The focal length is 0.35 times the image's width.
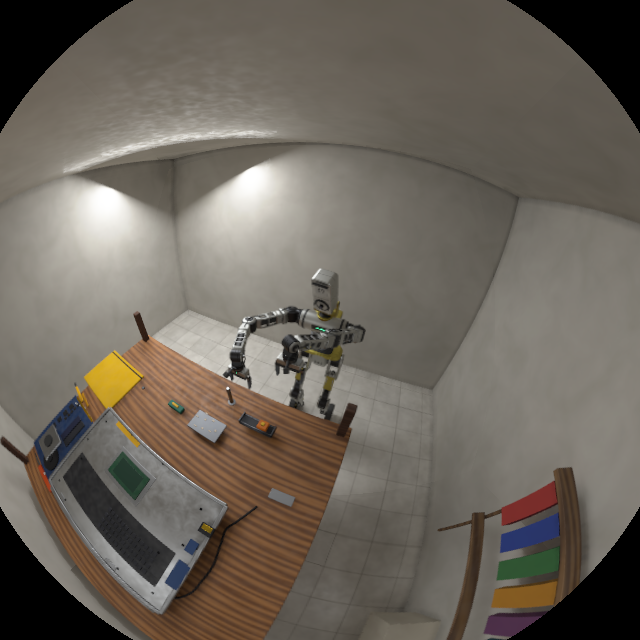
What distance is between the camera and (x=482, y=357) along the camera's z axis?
5.099 ft

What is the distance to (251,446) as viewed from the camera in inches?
42.89

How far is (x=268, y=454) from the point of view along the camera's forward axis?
1.067 m

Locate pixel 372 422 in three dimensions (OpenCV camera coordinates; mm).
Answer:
(543, 1060, 2102)

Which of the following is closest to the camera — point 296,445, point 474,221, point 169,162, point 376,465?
point 296,445

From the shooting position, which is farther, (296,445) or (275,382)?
(275,382)

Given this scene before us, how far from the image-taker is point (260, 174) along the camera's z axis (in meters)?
1.854

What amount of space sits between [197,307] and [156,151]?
2407 millimetres

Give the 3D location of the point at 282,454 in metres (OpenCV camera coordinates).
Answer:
(-0.209, 0.751, 1.081)

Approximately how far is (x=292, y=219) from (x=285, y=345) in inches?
62.34

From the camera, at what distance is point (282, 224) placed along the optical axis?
2.081 meters

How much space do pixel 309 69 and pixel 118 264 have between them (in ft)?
9.149

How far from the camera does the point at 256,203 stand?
203.6 cm

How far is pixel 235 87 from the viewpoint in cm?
46.1

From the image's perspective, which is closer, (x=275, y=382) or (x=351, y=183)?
(x=351, y=183)

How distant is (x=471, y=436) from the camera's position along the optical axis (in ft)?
4.217

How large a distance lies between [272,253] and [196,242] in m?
1.210

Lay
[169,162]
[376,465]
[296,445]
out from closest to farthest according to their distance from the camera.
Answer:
[296,445] → [376,465] → [169,162]

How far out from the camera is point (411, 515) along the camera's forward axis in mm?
1271

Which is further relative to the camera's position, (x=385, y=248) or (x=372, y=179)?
(x=385, y=248)

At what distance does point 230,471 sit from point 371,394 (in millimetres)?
1822

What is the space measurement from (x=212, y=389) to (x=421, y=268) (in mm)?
1983

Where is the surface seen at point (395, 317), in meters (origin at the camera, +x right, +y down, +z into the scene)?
(0.776, -0.026, 2.206)
